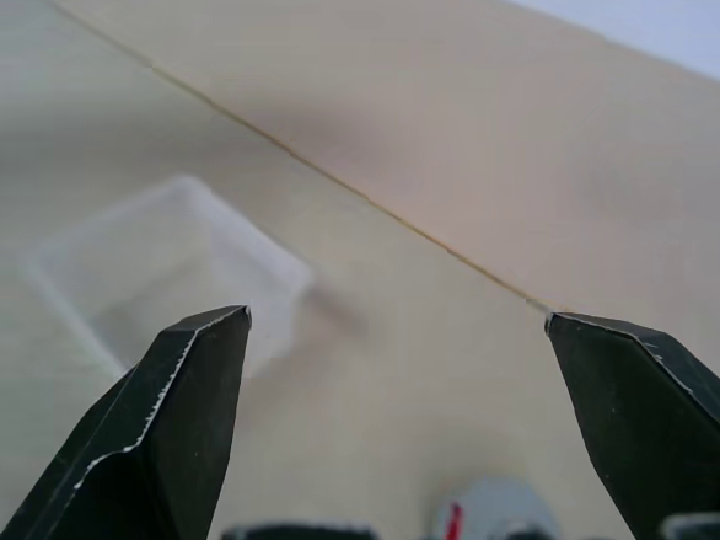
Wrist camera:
How far from the camera would you say pixel (160, 290) is? (in cm) Answer: 23.5
which is deeper pixel (442, 497) or pixel (148, 287) Answer: pixel (148, 287)
camera to pixel (125, 452) distance pls
(in cm) Answer: 5.7
